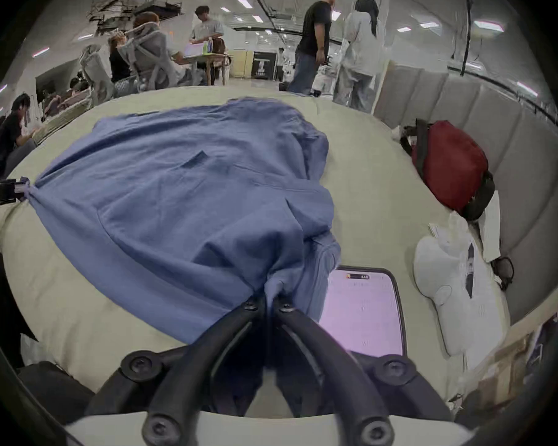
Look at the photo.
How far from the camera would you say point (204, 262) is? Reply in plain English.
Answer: Estimated at 11.0 cm.
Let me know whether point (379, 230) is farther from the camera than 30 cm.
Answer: no
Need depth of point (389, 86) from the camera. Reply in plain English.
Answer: It's about 60.0 cm away.
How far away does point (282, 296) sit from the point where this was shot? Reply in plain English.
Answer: Close to 10.0 cm.
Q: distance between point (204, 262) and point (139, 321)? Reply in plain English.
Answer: That's roughly 6.9 cm.
